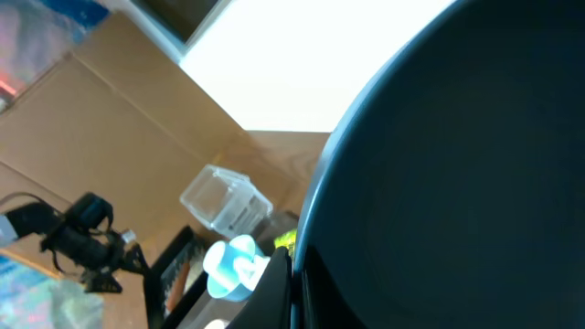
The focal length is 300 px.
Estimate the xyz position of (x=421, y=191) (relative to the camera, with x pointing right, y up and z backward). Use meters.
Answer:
(0.052, -0.011, -0.116)

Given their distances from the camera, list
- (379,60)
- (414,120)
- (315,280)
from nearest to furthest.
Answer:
(315,280) < (414,120) < (379,60)

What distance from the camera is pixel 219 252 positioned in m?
0.524

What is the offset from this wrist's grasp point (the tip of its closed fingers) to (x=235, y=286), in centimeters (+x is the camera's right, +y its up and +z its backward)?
(-9.1, -17.2, -40.1)

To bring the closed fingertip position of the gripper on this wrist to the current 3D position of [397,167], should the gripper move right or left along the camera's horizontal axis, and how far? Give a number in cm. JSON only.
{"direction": "right", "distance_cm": 4.0}

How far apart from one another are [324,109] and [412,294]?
1.848 ft

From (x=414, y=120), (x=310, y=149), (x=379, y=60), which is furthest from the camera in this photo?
(x=310, y=149)

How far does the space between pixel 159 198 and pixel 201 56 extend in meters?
0.555

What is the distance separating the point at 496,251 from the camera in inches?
5.09

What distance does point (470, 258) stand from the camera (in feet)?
0.418

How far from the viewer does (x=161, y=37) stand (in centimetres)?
107.0

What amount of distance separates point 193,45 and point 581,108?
3.216 ft

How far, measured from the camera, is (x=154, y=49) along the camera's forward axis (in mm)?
1084

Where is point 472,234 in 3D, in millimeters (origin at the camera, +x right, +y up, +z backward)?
(78, -30, -126)

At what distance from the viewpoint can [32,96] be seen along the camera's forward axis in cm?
93.6

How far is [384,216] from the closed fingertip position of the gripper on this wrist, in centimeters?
4.4

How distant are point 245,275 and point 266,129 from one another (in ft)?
2.143

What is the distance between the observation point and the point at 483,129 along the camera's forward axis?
0.115 meters

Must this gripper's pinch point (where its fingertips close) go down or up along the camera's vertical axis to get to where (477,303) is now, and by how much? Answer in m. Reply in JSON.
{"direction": "down", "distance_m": 0.028}

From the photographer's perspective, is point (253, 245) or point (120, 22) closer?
point (253, 245)

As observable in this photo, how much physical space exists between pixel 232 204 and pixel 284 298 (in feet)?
1.832

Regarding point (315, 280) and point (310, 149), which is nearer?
point (315, 280)

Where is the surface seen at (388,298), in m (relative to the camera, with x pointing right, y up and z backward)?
(0.040, -0.055, -0.121)

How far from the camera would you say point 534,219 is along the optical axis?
0.423 feet

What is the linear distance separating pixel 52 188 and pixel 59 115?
24.3 centimetres

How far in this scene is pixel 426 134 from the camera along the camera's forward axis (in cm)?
11.0

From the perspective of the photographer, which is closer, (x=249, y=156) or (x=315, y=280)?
(x=315, y=280)
